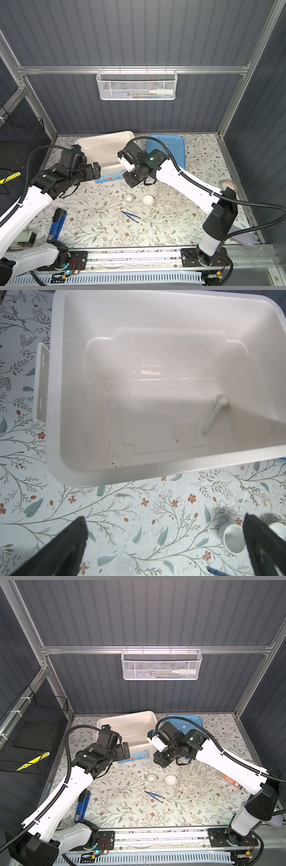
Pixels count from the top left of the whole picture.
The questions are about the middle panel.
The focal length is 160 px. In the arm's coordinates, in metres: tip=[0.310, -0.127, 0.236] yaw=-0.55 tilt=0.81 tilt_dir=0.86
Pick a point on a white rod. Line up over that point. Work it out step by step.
White rod: pixel (213, 414)
Going straight down, the gripper lands at: (143, 502)
Offset right in the picture ≈ 0.152 m
Offset up in the picture ≈ 0.177 m
Picture right, in the arm's axes = (cos(yaw), sin(yaw)) = (cos(-0.55), sin(-0.55)) = (0.853, -0.523)
Picture up, in the arm's axes = (-sin(yaw), cos(yaw)) = (0.523, 0.853)
Move = offset right · picture right + offset up · picture up = 0.152 · (0.853, -0.523) + 0.177 · (0.523, 0.853) = (0.222, 0.071) m
Goal = tip + move = (0.310, -0.127) + (0.222, 0.071) = (0.532, -0.056) m
Length of the move = √(0.222² + 0.071²) = 0.233 m
Lined up already (within 0.02 m)? 0.233 ≥ 0.02, so no
